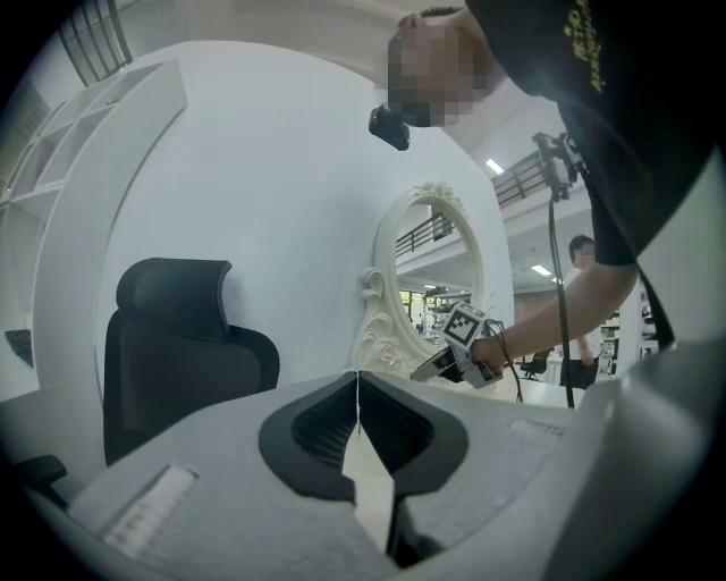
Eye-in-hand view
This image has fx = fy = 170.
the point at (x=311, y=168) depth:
49.3 centimeters.
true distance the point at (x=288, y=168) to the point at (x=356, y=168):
24.2 centimeters.
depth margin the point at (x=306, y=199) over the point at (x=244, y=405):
41.9 centimeters.
